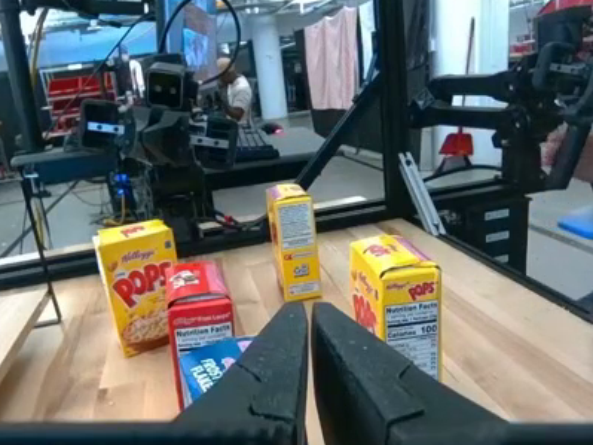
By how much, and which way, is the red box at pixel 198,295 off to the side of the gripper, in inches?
Left 2.2 in.
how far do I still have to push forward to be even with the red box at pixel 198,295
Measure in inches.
7.6 in.
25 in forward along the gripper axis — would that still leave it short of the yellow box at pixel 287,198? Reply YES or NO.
NO.
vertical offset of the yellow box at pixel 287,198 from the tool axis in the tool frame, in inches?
Down 3.4 in.
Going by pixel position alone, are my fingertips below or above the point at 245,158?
Below.
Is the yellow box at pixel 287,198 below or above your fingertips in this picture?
Above.
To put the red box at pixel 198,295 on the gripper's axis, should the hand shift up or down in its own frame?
Down.
